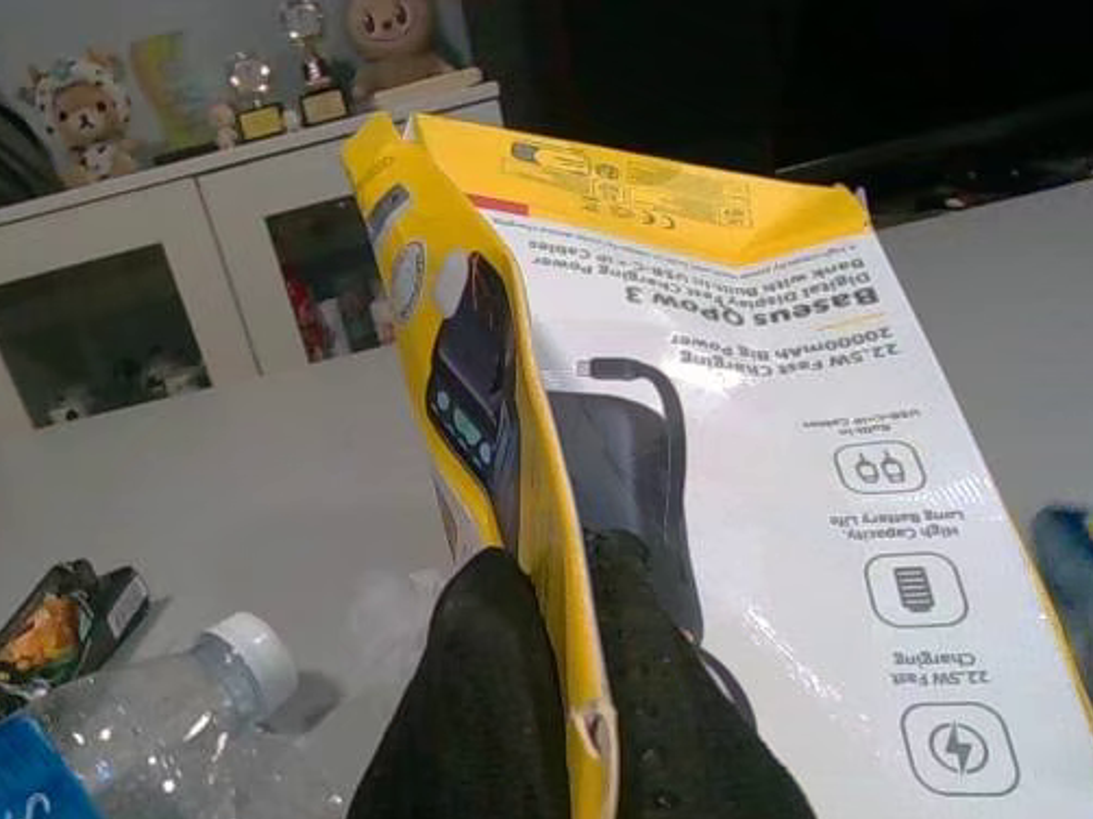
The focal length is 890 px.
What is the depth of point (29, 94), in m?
1.225
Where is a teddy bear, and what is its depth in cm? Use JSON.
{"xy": [81, 99], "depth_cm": 118.5}
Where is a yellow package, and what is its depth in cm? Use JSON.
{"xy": [726, 314], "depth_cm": 15.7}
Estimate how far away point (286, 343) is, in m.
1.099
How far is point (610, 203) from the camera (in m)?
0.173
